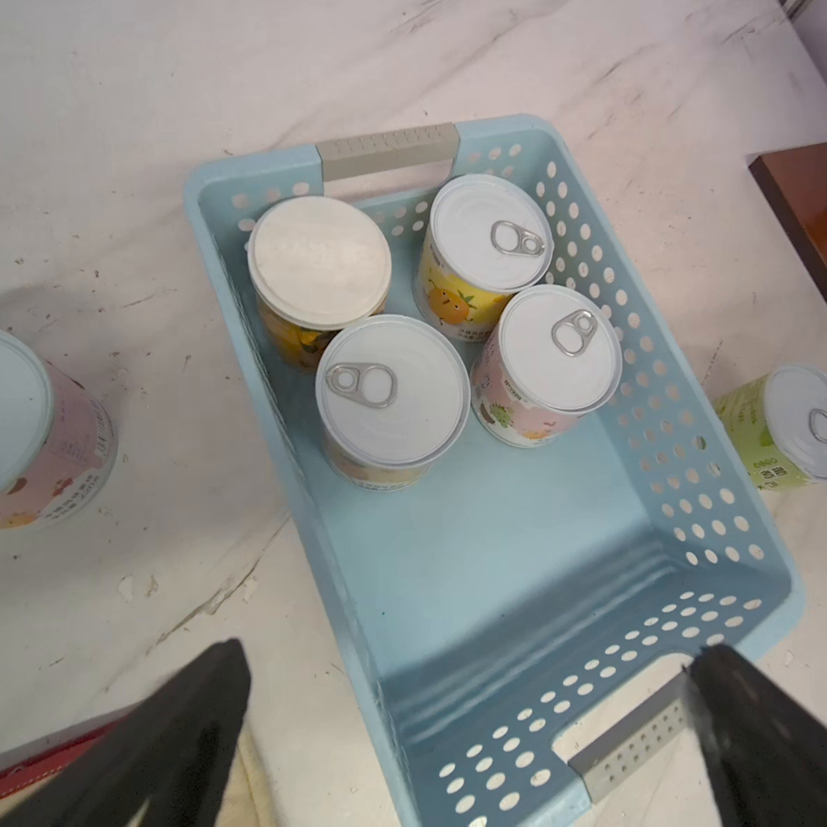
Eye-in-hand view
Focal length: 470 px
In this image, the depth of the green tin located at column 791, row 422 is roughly 29.8 cm.
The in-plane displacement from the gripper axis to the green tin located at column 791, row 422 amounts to 20.3 cm to the right and 5.4 cm down.
